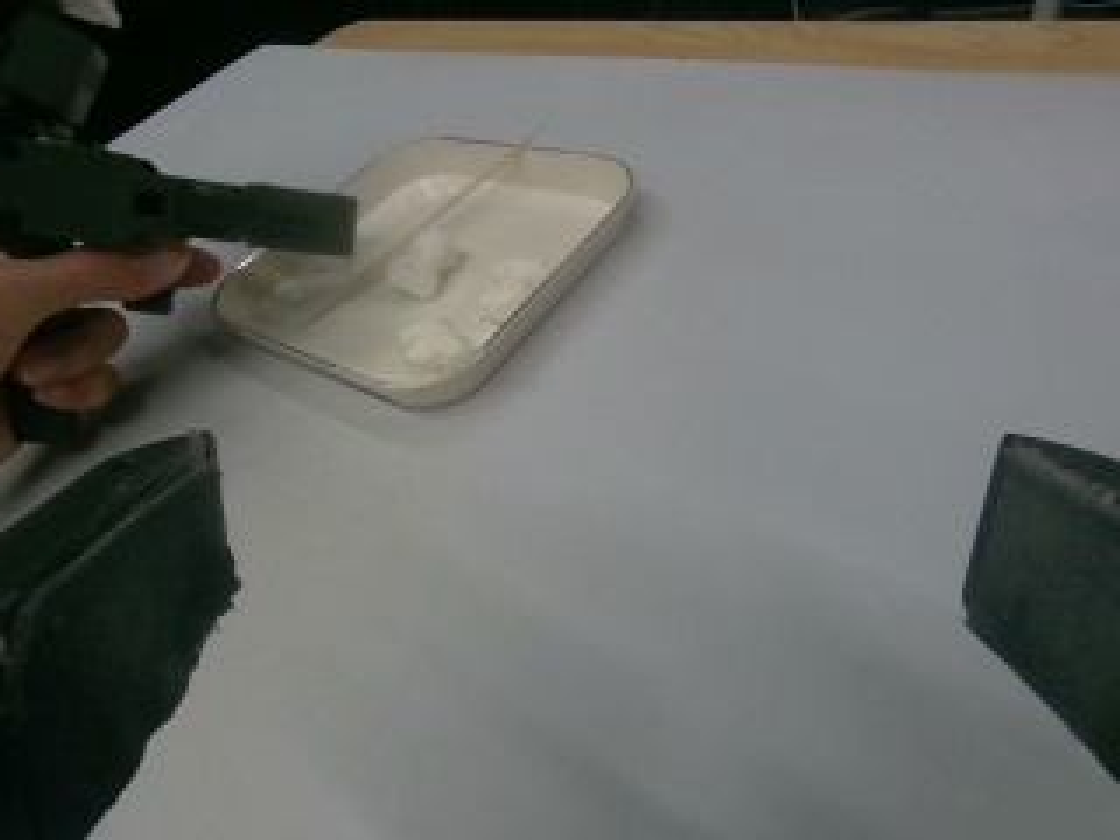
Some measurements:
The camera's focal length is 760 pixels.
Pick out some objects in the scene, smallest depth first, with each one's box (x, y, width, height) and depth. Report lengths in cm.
white cotton ball: [399, 318, 70, 53], 29.0 cm
white cotton ball: [476, 259, 74, 67], 29.1 cm
white cotton ball: [388, 252, 56, 49], 31.5 cm
white cotton ball: [410, 228, 52, 45], 31.8 cm
white metal tray: [214, 136, 420, 270], 33.9 cm

